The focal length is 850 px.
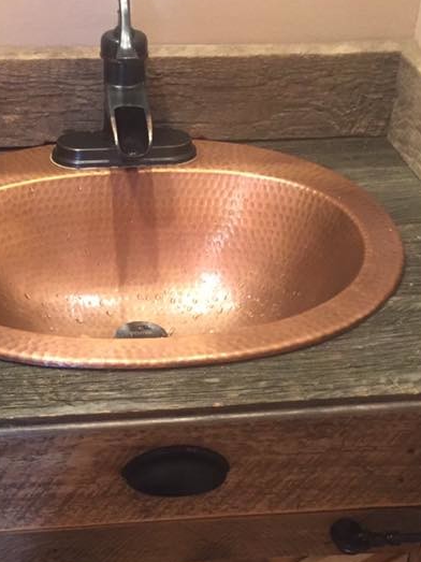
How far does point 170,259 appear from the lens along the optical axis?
0.99 metres

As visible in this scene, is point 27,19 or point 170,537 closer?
point 170,537

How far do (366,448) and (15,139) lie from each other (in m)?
0.56

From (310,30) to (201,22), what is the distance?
0.44 feet

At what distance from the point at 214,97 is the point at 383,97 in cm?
21

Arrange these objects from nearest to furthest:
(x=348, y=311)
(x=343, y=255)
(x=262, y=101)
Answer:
(x=348, y=311)
(x=343, y=255)
(x=262, y=101)

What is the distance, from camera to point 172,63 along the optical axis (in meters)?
1.00

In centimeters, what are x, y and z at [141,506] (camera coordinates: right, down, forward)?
(-6, 20, 73)

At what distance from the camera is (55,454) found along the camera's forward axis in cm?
67

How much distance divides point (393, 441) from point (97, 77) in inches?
21.2

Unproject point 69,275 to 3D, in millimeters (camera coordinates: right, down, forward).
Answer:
(-161, -6, 960)

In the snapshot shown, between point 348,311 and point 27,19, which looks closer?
point 348,311

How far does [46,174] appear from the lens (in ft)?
3.09

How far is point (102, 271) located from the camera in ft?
3.20

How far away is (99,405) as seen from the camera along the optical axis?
2.10 ft

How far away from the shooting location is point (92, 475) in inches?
27.3

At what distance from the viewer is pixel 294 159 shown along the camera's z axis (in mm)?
1004

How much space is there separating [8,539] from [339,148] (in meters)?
0.61

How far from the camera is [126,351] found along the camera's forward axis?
687 mm

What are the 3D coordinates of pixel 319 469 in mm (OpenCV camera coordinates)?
(95, 163, 736)

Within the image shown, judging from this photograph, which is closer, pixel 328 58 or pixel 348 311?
pixel 348 311

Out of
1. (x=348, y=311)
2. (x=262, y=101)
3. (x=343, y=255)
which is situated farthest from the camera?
(x=262, y=101)

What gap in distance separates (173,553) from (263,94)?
551mm
